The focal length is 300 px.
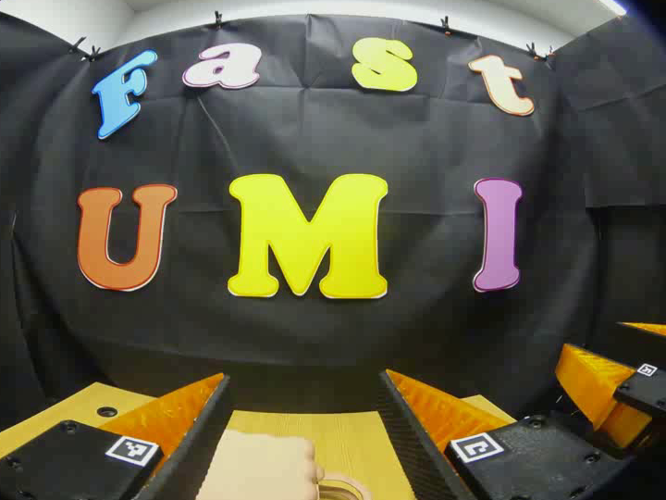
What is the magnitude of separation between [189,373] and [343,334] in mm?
357

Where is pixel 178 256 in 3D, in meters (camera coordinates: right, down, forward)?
(-0.320, 0.014, 0.546)

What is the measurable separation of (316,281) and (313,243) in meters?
0.09

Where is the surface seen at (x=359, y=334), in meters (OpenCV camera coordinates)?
(0.055, 0.195, 0.571)

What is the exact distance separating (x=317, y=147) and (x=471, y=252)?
0.42m

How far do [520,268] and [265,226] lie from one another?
0.60 m

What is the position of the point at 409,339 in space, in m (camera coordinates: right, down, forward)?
(0.164, 0.213, 0.580)

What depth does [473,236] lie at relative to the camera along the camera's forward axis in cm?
59.2

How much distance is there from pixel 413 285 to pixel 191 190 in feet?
1.70

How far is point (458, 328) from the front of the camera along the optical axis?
0.59m

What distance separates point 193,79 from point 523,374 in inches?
47.53

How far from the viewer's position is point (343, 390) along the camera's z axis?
57.4cm

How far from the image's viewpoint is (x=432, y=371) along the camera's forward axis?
593mm

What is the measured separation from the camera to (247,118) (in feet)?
1.88

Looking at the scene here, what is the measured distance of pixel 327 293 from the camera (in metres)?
0.57

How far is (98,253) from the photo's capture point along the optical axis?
522 millimetres

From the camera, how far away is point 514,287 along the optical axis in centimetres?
60.7

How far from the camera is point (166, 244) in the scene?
0.54 m
